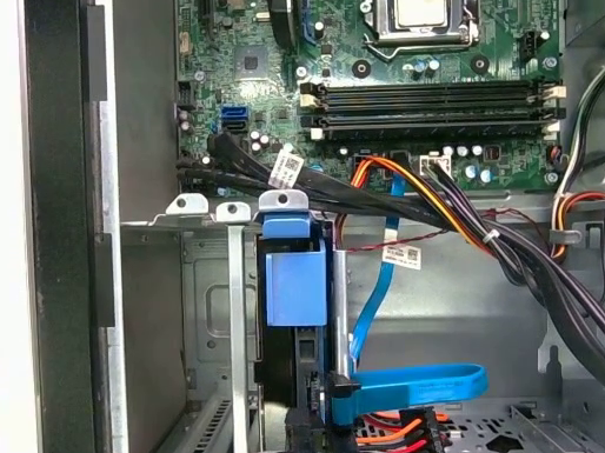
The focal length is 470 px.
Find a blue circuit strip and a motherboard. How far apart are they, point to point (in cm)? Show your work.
Blue circuit strip: pixel (374, 302), depth ≈ 26.2 cm
Motherboard: pixel (418, 65), depth ≈ 29.7 cm
Gap across the image ≈ 15.2 cm
Depth gap = 29.7 - 26.2 = 3.5 cm
Straight-line distance = sqrt(gap across the image^2 + depth gap^2) = sqrt(15.2^2 + 3.5^2) = 15.6 cm
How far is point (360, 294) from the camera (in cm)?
32.3
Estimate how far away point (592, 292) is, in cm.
24.4
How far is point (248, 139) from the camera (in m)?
0.305
